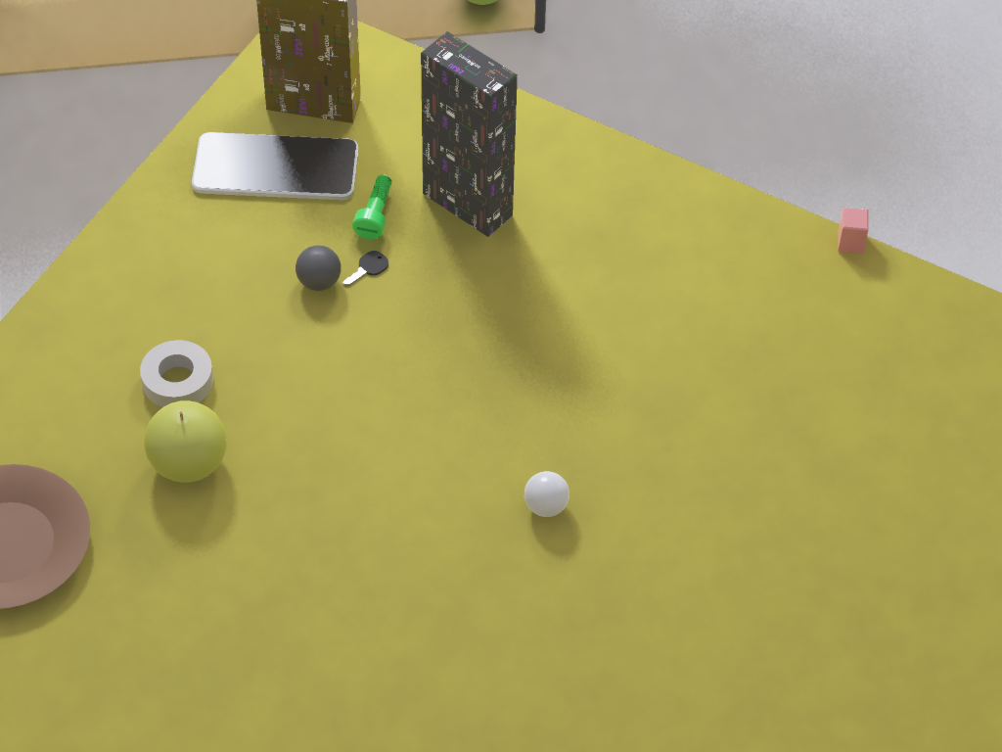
| distance camera to the box at (468, 132) | 2.2 metres. |
| est. distance the bolt at (372, 215) to the ball at (546, 493) | 0.4 metres. |
| camera depth of the ball at (546, 493) | 2.0 metres. |
| the spot at pixel (278, 60) depth from viewpoint | 2.3 metres. |
